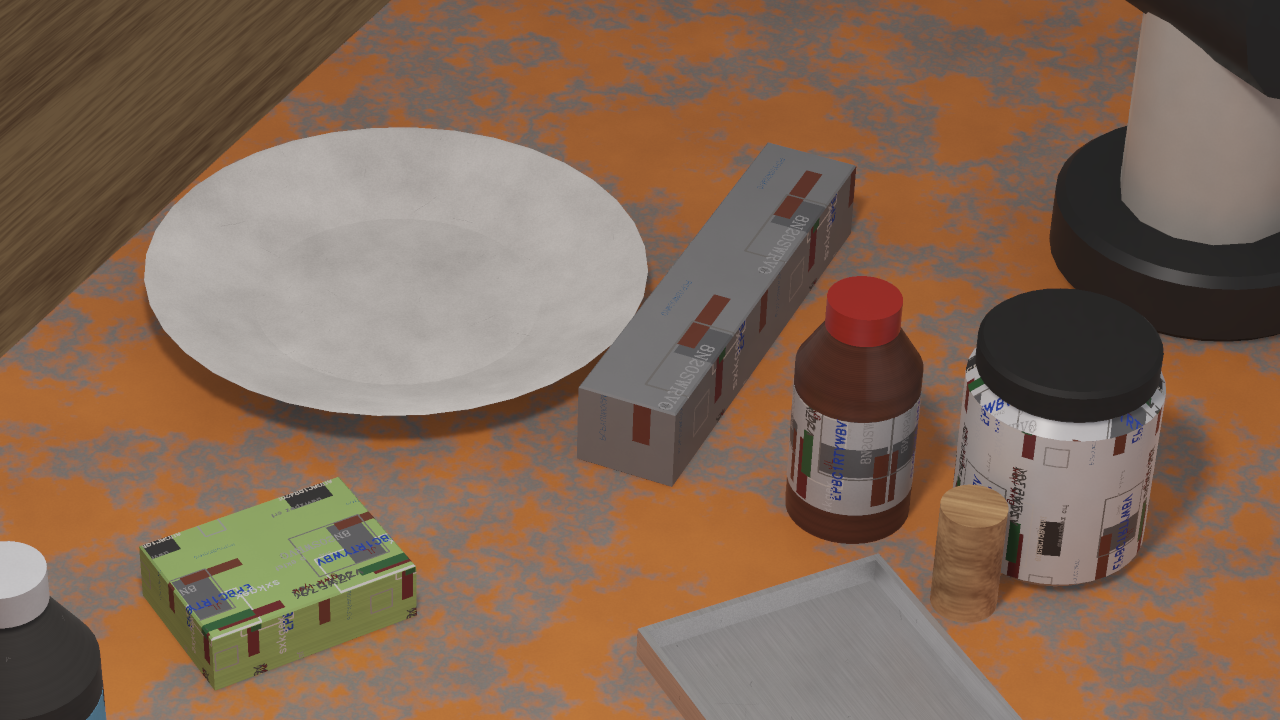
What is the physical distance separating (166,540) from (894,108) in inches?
19.08

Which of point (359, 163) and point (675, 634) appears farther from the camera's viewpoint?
point (359, 163)

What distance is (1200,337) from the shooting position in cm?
146.9

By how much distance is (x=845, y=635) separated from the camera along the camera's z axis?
1304 millimetres

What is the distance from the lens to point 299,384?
140.9 centimetres

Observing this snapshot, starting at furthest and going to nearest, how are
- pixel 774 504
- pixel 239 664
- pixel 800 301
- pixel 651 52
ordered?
pixel 651 52 > pixel 800 301 > pixel 774 504 > pixel 239 664

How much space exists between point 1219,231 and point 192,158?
6.302 feet

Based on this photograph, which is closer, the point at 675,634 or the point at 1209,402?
the point at 675,634

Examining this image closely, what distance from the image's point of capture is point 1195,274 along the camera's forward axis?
57.28 inches

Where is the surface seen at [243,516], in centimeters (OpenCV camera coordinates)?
(-15.6, 6.2, 131.5)

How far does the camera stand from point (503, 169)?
1535 mm

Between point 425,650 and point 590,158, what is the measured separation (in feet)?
1.170

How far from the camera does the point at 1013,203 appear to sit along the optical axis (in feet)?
5.111

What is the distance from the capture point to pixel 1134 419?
1293 millimetres

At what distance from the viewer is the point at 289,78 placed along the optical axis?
11.085 ft

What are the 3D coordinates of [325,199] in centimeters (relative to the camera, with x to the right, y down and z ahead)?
(-14.4, -7.3, 152.6)

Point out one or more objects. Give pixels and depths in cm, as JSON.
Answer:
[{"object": "plate", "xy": [395, 271], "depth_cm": 149.1}, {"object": "jar", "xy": [1064, 430], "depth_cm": 128.6}]

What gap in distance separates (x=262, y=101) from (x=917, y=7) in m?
1.725
